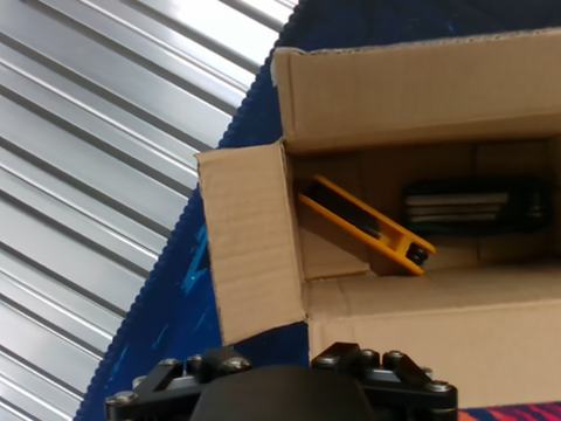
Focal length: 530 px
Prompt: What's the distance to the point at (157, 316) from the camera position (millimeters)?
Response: 453 mm, roughly.

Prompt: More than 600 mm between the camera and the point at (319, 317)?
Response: no

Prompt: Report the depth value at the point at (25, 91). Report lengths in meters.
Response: The point at (25, 91) sits about 0.461 m away.

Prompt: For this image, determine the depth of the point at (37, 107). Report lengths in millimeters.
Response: 461 mm.

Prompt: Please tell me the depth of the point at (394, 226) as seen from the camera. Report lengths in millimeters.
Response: Close to 416 mm.

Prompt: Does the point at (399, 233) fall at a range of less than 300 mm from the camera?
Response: no

